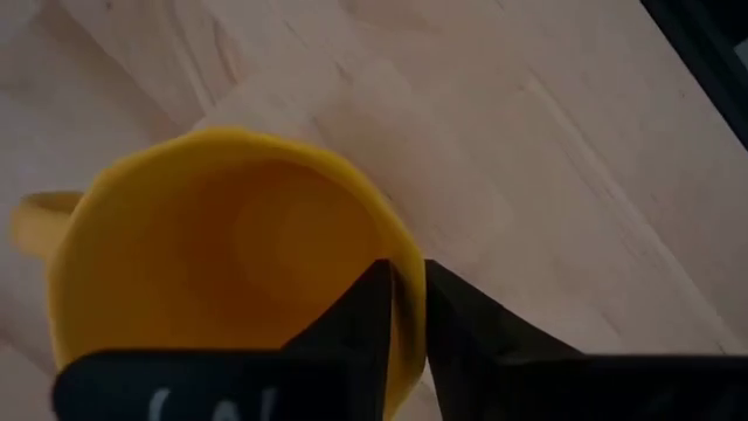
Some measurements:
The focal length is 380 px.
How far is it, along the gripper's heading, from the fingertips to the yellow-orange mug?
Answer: 0.045 meters
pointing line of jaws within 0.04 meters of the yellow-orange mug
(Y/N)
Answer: N
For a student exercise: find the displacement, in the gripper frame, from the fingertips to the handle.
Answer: 0.103 meters left / 0.020 meters up / 0.001 meters forward
